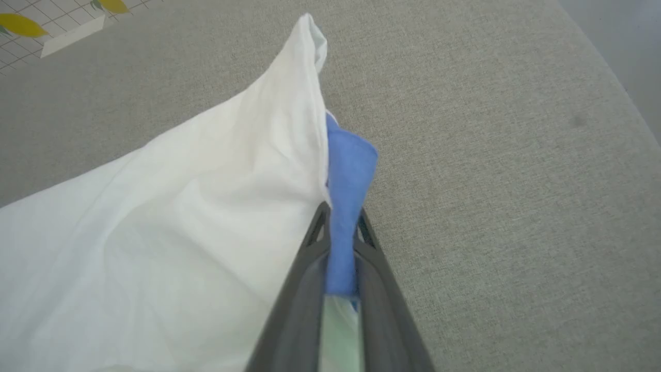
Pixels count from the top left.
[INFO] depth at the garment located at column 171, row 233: 0.17 m
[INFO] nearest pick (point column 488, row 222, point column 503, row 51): point column 488, row 222
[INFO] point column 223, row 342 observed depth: 0.15 m
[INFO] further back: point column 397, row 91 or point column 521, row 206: point column 397, row 91
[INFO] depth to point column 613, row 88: 0.17 m
